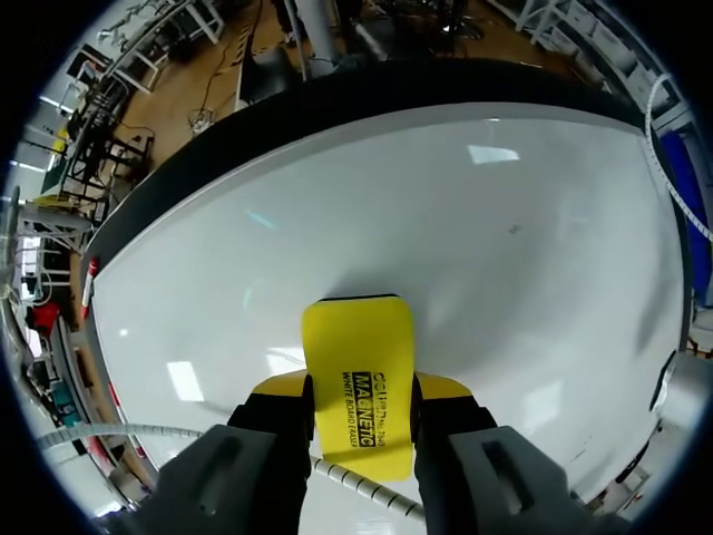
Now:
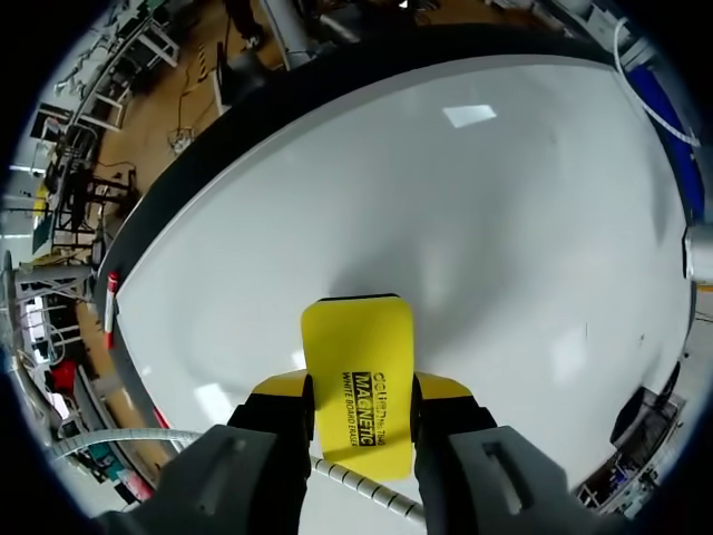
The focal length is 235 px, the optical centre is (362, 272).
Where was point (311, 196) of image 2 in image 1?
[214, 264]
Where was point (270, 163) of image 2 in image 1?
[194, 219]
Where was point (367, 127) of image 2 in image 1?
[270, 199]
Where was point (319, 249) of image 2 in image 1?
[213, 313]
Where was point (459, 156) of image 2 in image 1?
[356, 249]
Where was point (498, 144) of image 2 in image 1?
[418, 236]
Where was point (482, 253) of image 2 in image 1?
hidden
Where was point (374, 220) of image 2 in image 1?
[255, 302]
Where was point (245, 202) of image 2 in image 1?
[174, 250]
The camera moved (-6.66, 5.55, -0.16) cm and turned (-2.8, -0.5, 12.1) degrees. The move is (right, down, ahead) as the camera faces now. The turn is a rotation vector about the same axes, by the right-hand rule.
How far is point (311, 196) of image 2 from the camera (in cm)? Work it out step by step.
Match in image 1: (214, 264)
Lens distortion: too large to triangulate
Depth: about 13.8 cm
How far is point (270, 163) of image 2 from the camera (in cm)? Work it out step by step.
Match in image 1: (194, 219)
Lens distortion: too large to triangulate
Depth: about 14.0 cm
